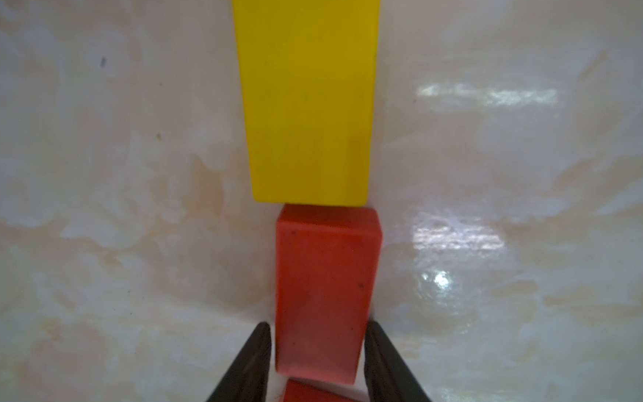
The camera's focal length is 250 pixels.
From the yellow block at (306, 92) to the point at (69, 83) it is 8 cm.
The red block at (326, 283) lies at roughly 7 cm from the camera.
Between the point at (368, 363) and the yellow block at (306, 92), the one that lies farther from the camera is the point at (368, 363).
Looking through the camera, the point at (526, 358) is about 10 cm away.
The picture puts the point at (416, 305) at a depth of 9 cm.
